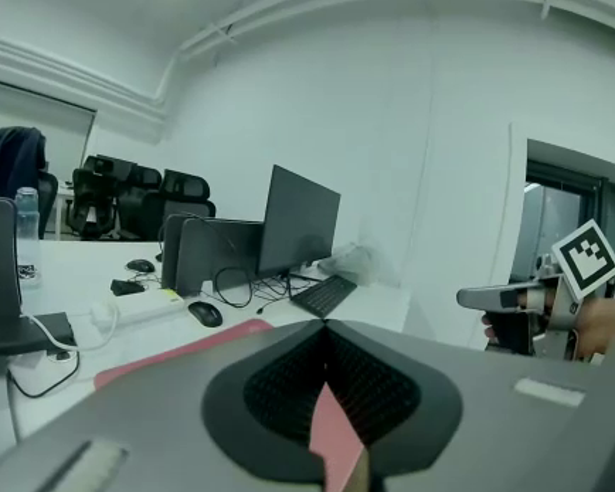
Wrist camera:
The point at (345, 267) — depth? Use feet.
3.6 feet.
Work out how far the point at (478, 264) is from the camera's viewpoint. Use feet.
3.2 feet.
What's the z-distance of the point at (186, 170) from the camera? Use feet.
7.5 feet.
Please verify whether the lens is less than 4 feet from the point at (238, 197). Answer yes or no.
No.
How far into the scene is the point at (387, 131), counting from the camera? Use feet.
4.0 feet.
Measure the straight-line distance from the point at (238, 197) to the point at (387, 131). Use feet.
4.4 feet.
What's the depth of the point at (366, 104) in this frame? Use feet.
4.1 feet.
